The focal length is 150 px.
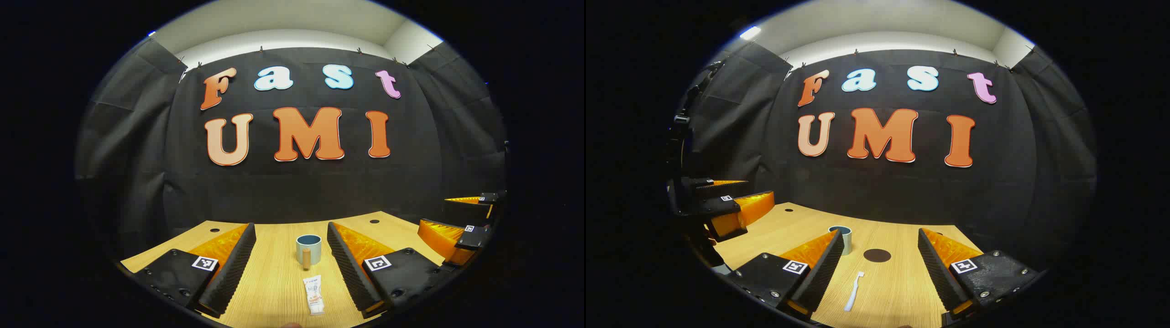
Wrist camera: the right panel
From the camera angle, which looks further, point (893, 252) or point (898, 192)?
point (898, 192)

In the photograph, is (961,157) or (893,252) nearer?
(893,252)

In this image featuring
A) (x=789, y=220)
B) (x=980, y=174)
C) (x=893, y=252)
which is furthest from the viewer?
(x=980, y=174)

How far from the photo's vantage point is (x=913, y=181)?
2.409ft

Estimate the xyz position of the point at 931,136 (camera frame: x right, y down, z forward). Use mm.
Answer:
(254, -185, 689)

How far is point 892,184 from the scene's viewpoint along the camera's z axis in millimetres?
756

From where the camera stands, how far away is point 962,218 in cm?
69.8

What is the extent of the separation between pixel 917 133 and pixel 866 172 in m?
0.352

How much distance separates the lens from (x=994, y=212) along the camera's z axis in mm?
636

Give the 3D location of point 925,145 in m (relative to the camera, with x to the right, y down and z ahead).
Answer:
(0.225, -0.127, 0.700)

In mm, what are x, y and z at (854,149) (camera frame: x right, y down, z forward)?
(-143, -114, 766)

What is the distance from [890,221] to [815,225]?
40.6cm

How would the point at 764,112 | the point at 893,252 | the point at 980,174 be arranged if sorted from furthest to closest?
the point at 764,112, the point at 980,174, the point at 893,252

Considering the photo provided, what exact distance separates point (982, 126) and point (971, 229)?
0.683 m

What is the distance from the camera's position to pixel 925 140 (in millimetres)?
697

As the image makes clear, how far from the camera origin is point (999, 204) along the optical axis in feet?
2.049

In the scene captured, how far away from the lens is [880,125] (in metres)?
0.726

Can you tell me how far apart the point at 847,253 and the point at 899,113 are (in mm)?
739

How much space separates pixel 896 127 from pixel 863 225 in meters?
0.588

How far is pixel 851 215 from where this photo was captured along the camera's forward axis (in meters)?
0.815

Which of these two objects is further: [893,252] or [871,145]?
[871,145]

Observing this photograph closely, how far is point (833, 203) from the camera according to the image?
825 mm

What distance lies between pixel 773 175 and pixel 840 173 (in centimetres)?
53.2
